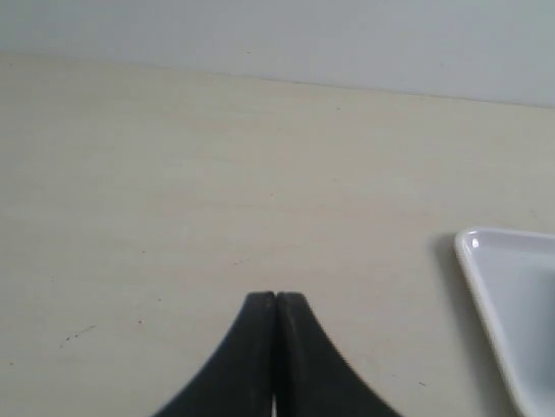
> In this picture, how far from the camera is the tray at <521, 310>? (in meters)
0.374 m.
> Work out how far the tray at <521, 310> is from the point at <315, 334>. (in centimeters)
33.2 cm.
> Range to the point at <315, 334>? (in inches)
3.7 in.
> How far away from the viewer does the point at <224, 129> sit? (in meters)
0.550 m.
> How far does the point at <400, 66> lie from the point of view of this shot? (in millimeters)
659 mm.
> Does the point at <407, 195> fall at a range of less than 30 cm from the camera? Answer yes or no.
No.
